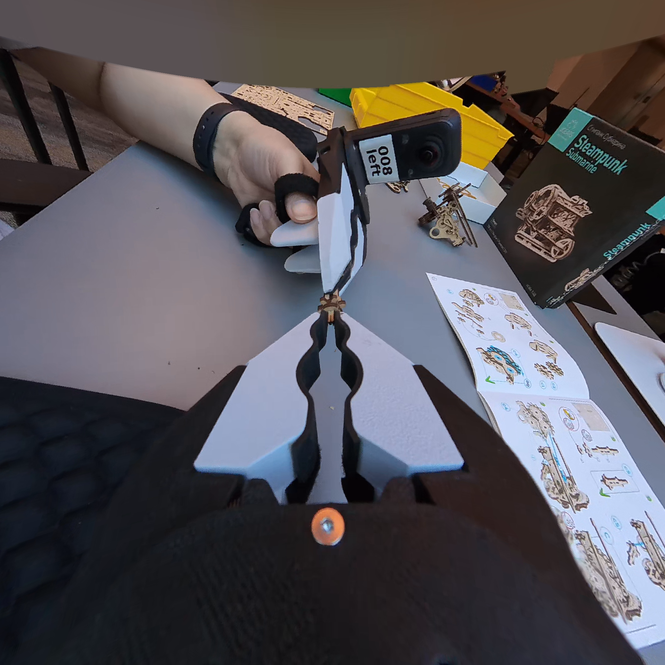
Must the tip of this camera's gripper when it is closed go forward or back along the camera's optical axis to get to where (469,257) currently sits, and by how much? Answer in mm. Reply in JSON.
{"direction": "forward", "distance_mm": 239}

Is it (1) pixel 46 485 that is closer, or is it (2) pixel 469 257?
(1) pixel 46 485

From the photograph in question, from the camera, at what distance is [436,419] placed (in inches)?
2.95

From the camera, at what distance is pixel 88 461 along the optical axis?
117 millimetres

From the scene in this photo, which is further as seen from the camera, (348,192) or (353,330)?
(348,192)

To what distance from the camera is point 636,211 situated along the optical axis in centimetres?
27.7

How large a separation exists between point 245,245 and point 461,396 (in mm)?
233

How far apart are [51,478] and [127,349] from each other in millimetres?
76

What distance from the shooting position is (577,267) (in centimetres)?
32.2

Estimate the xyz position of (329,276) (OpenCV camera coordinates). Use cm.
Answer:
(-0.2, -3.2, 16.2)

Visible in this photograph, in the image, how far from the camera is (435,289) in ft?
1.035

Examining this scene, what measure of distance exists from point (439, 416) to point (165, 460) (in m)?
0.069

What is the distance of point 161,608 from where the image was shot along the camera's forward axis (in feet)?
0.135

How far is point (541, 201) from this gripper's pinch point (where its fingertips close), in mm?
402

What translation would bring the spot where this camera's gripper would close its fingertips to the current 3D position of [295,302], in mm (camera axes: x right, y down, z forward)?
(-30, -12, 83)

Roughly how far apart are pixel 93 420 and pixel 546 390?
34.1 cm

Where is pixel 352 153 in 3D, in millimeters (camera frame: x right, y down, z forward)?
(16, -144, 225)

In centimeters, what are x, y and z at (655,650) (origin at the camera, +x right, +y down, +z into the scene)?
(18.4, 18.1, 15.9)

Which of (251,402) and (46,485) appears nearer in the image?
(251,402)

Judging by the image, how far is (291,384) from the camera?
87mm

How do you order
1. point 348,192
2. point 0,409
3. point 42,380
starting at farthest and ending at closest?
1. point 348,192
2. point 42,380
3. point 0,409

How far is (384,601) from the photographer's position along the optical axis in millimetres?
42

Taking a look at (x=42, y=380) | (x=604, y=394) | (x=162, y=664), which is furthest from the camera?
(x=604, y=394)

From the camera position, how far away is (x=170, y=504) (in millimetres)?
57

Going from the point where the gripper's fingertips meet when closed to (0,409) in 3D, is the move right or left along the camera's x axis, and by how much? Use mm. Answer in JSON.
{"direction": "left", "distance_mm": 139}

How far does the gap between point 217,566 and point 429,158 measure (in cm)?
27.4

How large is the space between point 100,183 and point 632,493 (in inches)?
20.42
